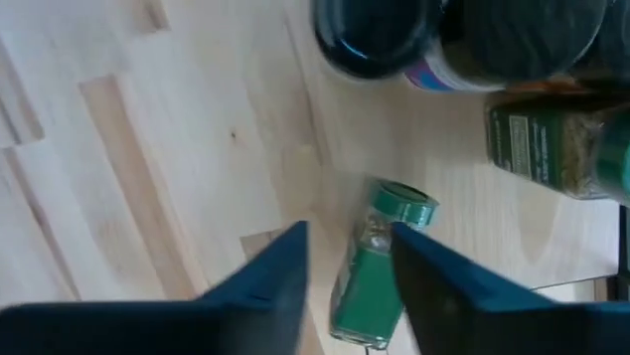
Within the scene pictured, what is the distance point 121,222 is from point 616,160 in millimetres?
339

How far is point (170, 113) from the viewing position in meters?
0.265

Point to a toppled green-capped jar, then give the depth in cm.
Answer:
(375, 262), 19.8 cm

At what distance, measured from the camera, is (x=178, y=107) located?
0.864 feet

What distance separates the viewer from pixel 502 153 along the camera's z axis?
0.657 ft

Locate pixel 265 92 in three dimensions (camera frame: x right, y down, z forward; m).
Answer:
(-0.039, -0.068, 0.259)

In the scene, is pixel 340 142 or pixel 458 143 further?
pixel 340 142

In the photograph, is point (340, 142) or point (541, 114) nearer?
point (541, 114)

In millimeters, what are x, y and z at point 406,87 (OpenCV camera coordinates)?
(73, -72, 254)

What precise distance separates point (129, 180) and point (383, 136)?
0.725ft

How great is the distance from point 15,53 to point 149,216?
0.537ft

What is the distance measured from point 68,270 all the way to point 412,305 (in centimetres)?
34.4

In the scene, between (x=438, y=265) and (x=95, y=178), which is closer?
(x=438, y=265)

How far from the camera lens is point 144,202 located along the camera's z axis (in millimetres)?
284

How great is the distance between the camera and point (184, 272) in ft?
0.987

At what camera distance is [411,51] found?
10.8 cm

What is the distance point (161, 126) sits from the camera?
0.268 m

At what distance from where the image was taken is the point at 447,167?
0.219 meters
